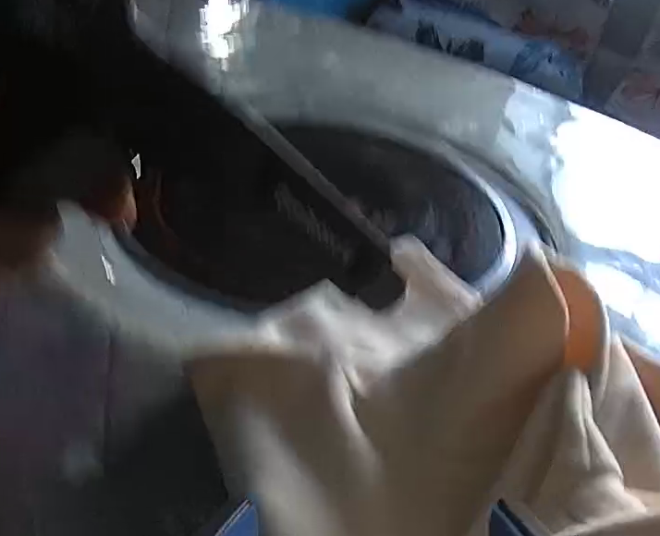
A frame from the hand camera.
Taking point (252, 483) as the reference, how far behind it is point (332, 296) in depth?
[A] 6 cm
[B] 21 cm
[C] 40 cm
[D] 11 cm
[D] 11 cm
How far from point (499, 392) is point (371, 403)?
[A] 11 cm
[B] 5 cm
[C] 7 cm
[B] 5 cm
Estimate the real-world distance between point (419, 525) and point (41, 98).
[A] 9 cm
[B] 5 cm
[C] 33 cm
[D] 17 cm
[D] 17 cm
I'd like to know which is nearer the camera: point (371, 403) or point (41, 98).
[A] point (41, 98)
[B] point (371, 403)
[A] point (41, 98)
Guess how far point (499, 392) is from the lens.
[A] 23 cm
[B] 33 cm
[A] 23 cm
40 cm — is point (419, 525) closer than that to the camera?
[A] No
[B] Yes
[B] Yes
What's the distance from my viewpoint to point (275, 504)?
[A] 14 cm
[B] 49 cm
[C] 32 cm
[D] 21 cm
[D] 21 cm
